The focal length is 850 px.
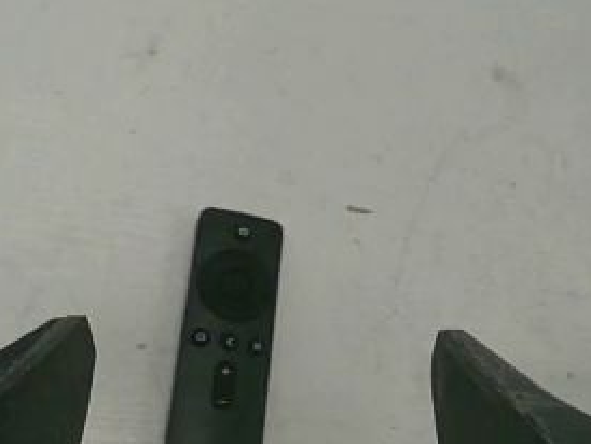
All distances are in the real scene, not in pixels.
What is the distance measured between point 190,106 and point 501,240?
165mm

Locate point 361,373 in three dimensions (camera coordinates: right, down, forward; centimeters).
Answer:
(2.9, 6.6, 36.9)

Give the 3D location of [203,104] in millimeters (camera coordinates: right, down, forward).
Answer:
(-43, -55, 401)

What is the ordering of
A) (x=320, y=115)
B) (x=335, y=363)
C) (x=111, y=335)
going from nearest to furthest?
(x=111, y=335), (x=335, y=363), (x=320, y=115)

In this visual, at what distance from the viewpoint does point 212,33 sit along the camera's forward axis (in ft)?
1.378

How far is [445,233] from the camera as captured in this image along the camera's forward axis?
413 mm

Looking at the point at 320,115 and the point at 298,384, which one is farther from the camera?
the point at 320,115

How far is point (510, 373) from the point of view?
0.383ft

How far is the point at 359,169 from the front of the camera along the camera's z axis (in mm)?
413

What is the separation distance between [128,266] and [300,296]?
7.6 cm

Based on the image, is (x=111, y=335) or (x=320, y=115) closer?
(x=111, y=335)

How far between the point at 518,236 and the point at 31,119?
24.0 centimetres

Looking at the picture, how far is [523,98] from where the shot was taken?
46.6 centimetres

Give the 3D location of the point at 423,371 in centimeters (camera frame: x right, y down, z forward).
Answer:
(5.7, 6.7, 37.9)

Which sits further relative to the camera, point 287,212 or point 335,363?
point 287,212

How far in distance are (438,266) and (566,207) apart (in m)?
0.087

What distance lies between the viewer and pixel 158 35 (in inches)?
16.12

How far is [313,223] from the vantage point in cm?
39.3

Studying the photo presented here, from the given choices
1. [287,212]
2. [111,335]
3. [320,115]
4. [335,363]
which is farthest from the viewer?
[320,115]

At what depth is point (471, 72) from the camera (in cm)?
46.2

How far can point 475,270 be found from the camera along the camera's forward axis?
0.410 m

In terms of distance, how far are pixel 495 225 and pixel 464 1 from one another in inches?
5.49

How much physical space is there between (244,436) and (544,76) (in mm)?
273
